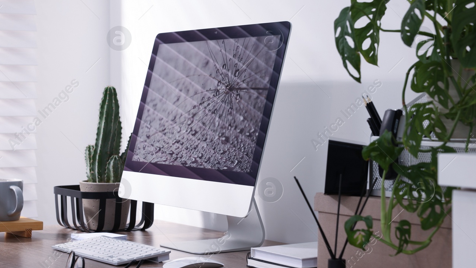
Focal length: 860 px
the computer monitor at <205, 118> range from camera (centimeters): 208
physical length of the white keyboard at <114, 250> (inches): 10
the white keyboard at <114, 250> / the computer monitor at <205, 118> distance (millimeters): 399
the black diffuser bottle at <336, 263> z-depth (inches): 64
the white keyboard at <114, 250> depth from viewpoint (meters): 1.90
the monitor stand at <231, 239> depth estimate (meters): 2.10
